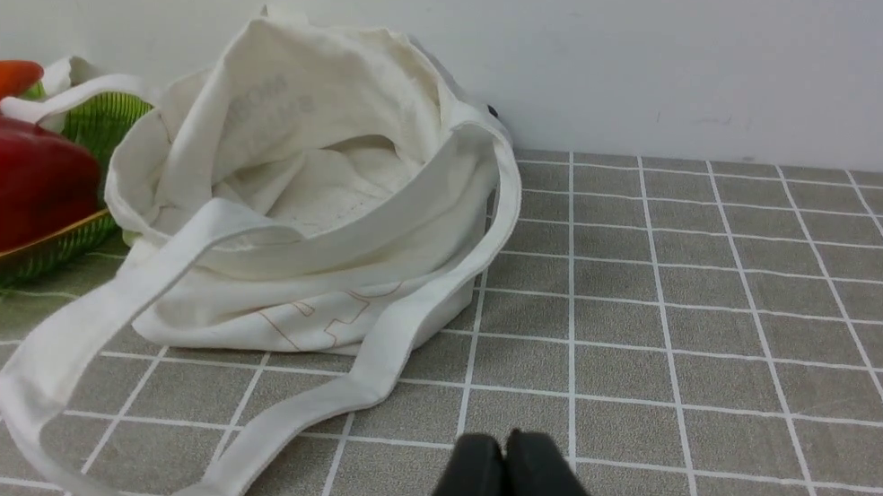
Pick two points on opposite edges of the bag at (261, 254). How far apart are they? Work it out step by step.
Actual size ≈ 21.6 cm
Edges: (28, 335), (516, 167)
Size in the image = √((516 - 28)² + (335 - 167)²) = 516 px
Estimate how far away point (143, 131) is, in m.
0.405
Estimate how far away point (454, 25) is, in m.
0.539
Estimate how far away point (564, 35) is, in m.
0.537
